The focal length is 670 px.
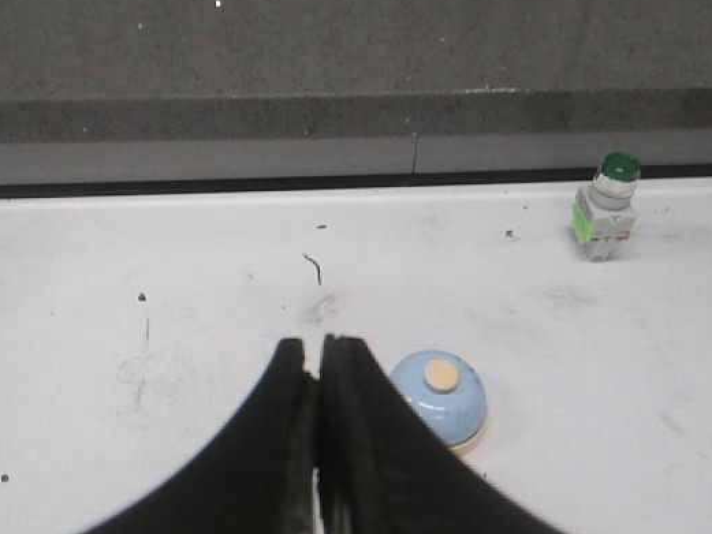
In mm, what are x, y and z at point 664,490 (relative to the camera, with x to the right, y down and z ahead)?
(171, 124, 390)

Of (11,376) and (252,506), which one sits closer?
(252,506)

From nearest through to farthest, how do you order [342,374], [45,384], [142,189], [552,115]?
[342,374] < [45,384] < [552,115] < [142,189]

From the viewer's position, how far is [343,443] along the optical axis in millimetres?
89

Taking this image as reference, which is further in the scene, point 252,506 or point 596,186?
point 596,186

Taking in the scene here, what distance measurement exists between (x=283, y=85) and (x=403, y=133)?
0.099 meters

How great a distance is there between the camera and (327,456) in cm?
10.2

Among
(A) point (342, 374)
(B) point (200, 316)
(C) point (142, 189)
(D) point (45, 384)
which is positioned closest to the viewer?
(A) point (342, 374)

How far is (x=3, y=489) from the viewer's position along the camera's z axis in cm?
37.3

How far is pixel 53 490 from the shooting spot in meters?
0.374

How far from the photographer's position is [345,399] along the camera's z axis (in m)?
0.094

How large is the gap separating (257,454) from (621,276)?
1.533 ft

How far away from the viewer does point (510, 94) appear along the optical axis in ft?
1.624

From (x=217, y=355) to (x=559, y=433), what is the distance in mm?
217

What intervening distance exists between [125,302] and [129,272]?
28mm

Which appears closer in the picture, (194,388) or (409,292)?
(194,388)

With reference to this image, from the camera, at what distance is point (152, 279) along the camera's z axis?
0.483 m

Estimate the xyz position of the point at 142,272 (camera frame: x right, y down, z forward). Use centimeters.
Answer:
(-15.7, 0.4, 48.7)

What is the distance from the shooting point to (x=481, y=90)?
0.492 meters

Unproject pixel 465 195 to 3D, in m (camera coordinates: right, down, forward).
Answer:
(0.090, -0.059, 0.554)

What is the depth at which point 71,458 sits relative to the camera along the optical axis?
38.7 centimetres

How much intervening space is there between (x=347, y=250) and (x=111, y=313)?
0.578ft

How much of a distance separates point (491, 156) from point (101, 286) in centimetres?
32.2
